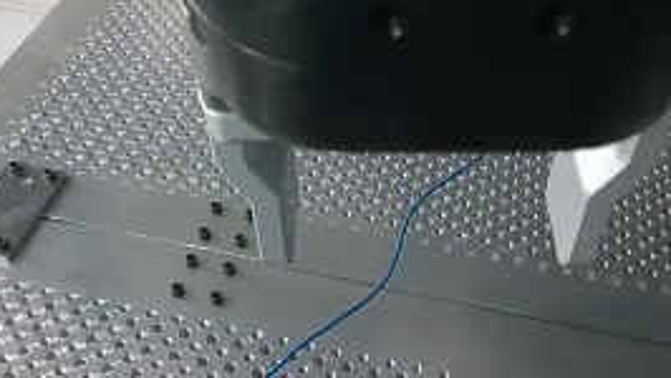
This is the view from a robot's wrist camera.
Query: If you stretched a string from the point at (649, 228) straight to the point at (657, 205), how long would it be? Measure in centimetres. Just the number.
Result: 3.2
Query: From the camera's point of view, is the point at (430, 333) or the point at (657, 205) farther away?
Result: point at (657, 205)
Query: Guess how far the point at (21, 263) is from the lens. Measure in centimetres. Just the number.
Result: 59.2
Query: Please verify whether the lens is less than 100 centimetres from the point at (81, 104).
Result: yes
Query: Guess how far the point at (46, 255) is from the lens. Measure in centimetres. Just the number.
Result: 59.9
